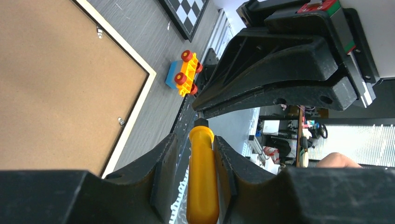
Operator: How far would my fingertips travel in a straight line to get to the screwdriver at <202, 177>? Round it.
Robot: Roughly 4 centimeters.
